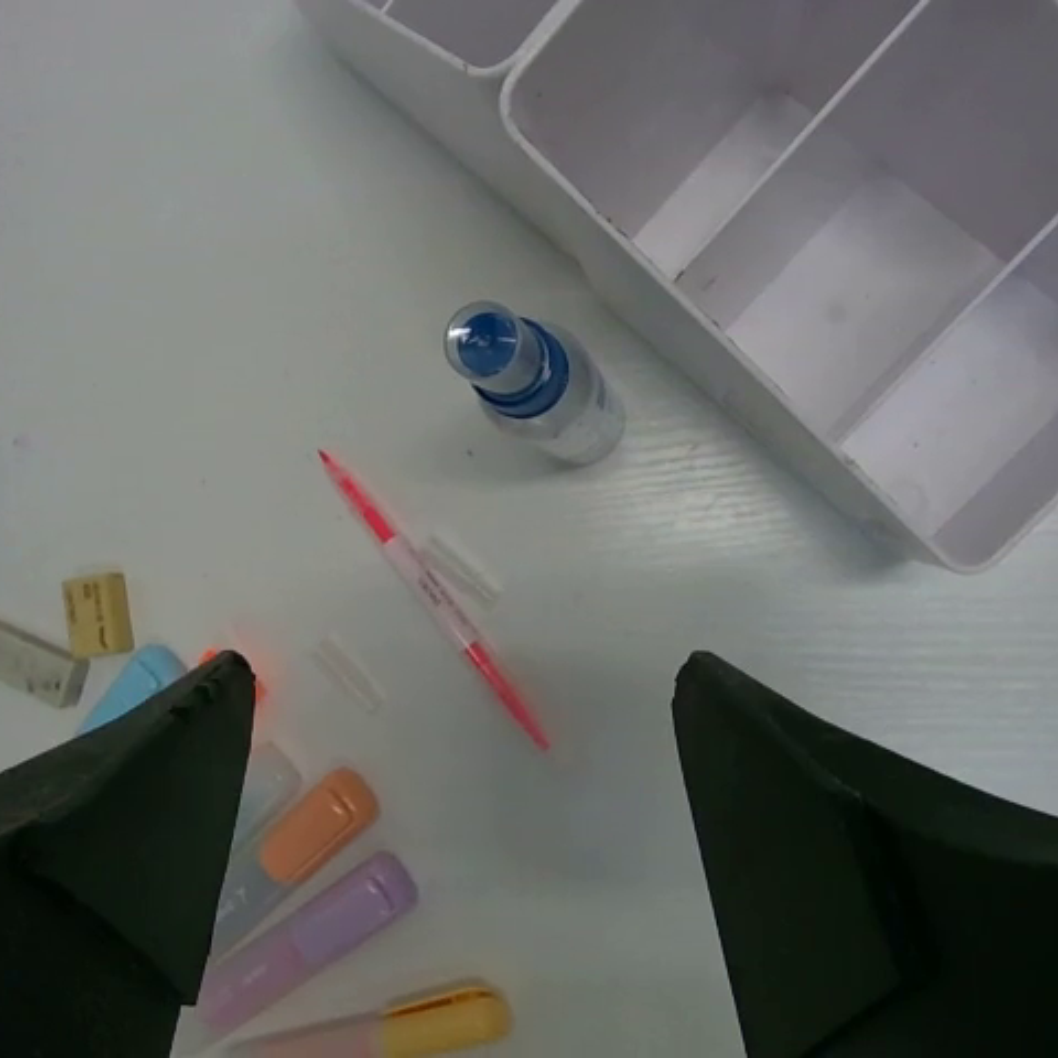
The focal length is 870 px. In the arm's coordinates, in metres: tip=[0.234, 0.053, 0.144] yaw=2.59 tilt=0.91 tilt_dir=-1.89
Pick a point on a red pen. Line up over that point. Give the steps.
Red pen: pixel (402, 556)
Where the gripper would land: (594, 618)
Offset right in the image: about -0.070 m
Offset up in the image: about 0.022 m
Image right, in the arm's axes = (cos(yaw), sin(yaw)) = (cos(2.59), sin(2.59)) = (-0.852, 0.524)
Image up, in the arm's axes = (-sin(yaw), cos(yaw)) = (-0.524, -0.852)
Move = offset right * image right + offset up * image up = -0.070 * (-0.852, 0.524) + 0.022 * (-0.524, -0.852) = (0.048, -0.055) m
Target = tip + move = (0.234, 0.053) + (0.048, -0.055) = (0.282, -0.002) m
Length of the move = sqrt(0.048^2 + (-0.055)^2) = 0.073 m
Lined up to begin with (within 0.02 m)? 0.073 >= 0.02, so no
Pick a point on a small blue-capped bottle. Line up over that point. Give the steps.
Small blue-capped bottle: pixel (534, 375)
Where the gripper would land: (594, 618)
Offset right in the image: about 0.003 m
Offset up in the image: about 0.060 m
Image right, in the arm's axes = (cos(yaw), sin(yaw)) = (cos(2.59), sin(2.59)) = (-0.852, 0.524)
Image up, in the arm's axes = (-sin(yaw), cos(yaw)) = (-0.524, -0.852)
Move = offset right * image right + offset up * image up = 0.003 * (-0.852, 0.524) + 0.060 * (-0.524, -0.852) = (-0.034, -0.050) m
Target = tip + move = (0.234, 0.053) + (-0.034, -0.050) = (0.200, 0.003) m
Length of the move = sqrt((-0.034)^2 + (-0.050)^2) = 0.060 m
Lined up to begin with (within 0.02 m)? 0.060 >= 0.02, so no
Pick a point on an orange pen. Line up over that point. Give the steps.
Orange pen: pixel (338, 810)
Where the gripper would land: (594, 618)
Offset right in the image: about -0.091 m
Offset up in the image: about -0.069 m
Image right, in the arm's axes = (cos(yaw), sin(yaw)) = (cos(2.59), sin(2.59)) = (-0.852, 0.524)
Image up, in the arm's axes = (-sin(yaw), cos(yaw)) = (-0.524, -0.852)
Move = offset right * image right + offset up * image up = -0.091 * (-0.852, 0.524) + (-0.069) * (-0.524, -0.852) = (0.114, 0.011) m
Target = tip + move = (0.234, 0.053) + (0.114, 0.011) = (0.348, 0.064) m
Length of the move = sqrt(0.114^2 + 0.011^2) = 0.115 m
Lined up to begin with (within 0.02 m)? 0.115 >= 0.02, so no
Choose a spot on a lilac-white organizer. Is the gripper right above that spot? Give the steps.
Lilac-white organizer: pixel (882, 214)
Where the gripper would land: (594, 618)
Offset right in the image: about 0.094 m
Offset up in the image: about 0.128 m
Image right, in the arm's axes = (cos(yaw), sin(yaw)) = (cos(2.59), sin(2.59)) = (-0.852, 0.524)
Image up, in the arm's axes = (-sin(yaw), cos(yaw)) = (-0.524, -0.852)
Move = offset right * image right + offset up * image up = 0.094 * (-0.852, 0.524) + 0.128 * (-0.524, -0.852) = (-0.147, -0.060) m
Target = tip + move = (0.234, 0.053) + (-0.147, -0.060) = (0.087, -0.007) m
Length of the move = sqrt((-0.147)^2 + (-0.060)^2) = 0.159 m
Lined up (within 0.02 m)? 0.159 >= 0.02, so no
